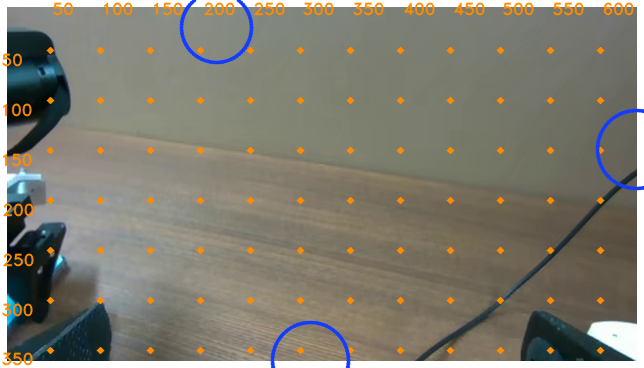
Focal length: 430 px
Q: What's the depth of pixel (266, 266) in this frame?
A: ~0.421 m
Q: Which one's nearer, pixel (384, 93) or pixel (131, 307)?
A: pixel (131, 307)
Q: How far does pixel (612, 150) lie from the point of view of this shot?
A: ~0.536 m
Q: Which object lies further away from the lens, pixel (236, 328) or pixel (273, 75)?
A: pixel (273, 75)
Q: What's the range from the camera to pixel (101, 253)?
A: ~0.430 m
